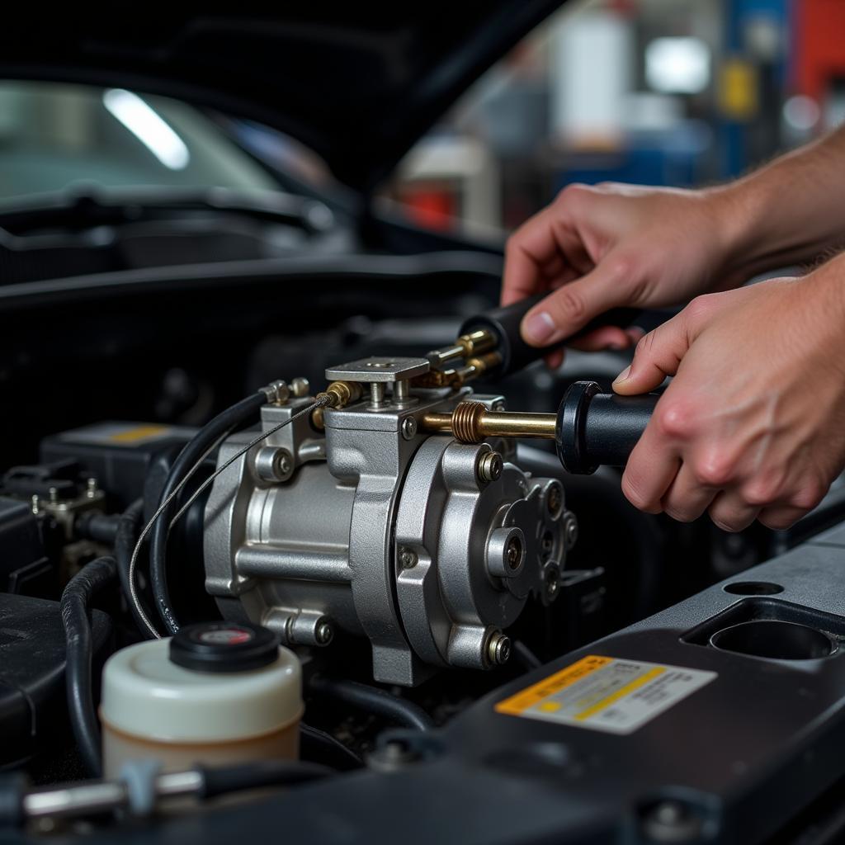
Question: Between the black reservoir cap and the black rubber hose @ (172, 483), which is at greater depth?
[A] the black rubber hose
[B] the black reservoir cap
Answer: A

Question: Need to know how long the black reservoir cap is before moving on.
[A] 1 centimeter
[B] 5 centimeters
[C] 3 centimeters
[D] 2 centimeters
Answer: B

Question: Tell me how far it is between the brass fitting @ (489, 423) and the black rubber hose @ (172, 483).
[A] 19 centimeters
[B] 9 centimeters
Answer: A

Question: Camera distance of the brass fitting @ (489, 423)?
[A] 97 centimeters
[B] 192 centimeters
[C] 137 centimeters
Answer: A

